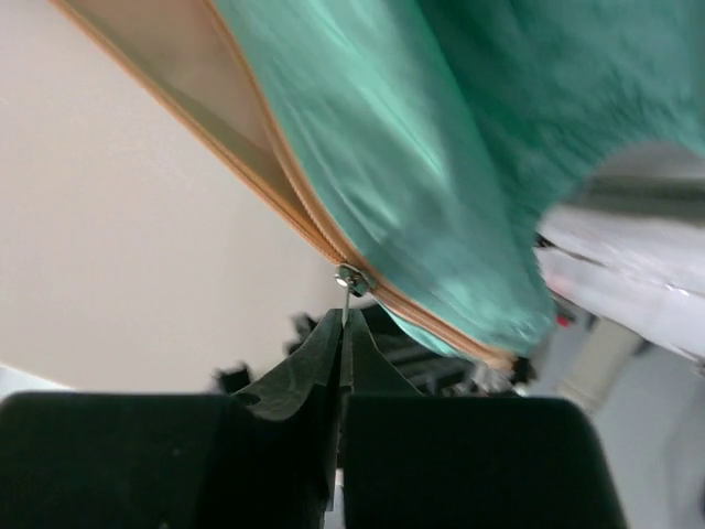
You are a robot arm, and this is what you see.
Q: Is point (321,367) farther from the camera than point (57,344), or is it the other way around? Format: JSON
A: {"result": "point (57,344)"}
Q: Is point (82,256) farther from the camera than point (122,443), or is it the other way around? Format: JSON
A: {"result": "point (82,256)"}
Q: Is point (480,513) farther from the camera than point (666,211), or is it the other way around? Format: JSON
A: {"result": "point (666,211)"}
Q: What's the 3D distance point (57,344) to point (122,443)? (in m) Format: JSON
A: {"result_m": 0.810}
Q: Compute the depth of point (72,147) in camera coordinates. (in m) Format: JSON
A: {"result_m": 0.632}
